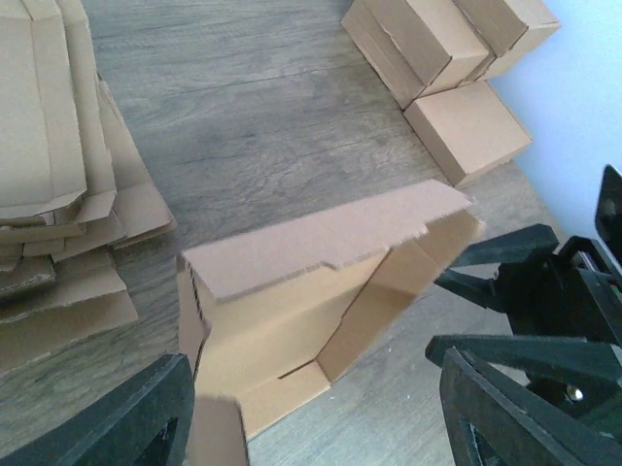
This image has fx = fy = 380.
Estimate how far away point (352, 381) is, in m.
0.370
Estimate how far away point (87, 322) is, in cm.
27.8
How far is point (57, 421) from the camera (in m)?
0.270
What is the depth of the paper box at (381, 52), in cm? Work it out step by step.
Real size: about 4.6 cm
Edges: (369, 62), (393, 44)
Size in pixels = sqrt((393 - 369)^2 + (62 - 44)^2) = 30 px
Depth = focal length * real size / size in pixels = 380 * 4.6 / 30 = 58.3 cm
